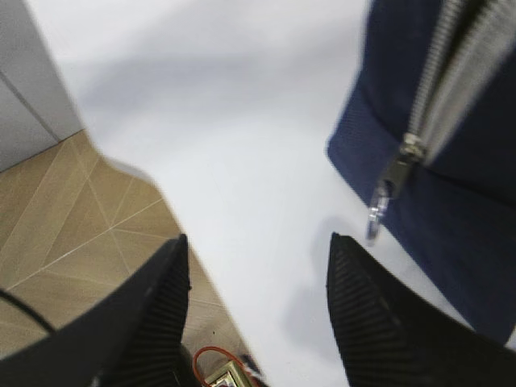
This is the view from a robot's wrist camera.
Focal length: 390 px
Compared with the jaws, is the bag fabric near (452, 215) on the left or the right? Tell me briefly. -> I'd say right.
